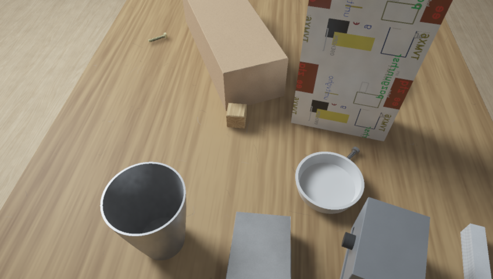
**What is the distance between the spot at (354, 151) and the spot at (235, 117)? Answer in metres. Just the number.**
0.152

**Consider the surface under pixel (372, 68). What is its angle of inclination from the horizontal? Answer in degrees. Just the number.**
90

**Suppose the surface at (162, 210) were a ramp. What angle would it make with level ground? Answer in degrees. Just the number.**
80

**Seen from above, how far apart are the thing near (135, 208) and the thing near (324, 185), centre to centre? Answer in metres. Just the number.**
0.189

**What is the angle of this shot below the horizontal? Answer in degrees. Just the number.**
51

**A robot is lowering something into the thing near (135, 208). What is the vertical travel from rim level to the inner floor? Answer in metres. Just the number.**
0.083

